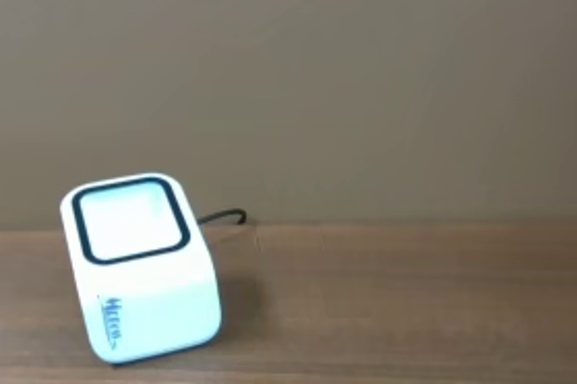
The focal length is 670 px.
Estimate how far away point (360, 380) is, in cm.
40.5
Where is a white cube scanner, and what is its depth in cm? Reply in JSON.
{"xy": [141, 263], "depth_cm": 43.2}
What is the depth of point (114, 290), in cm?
42.3
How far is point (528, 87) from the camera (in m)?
0.535
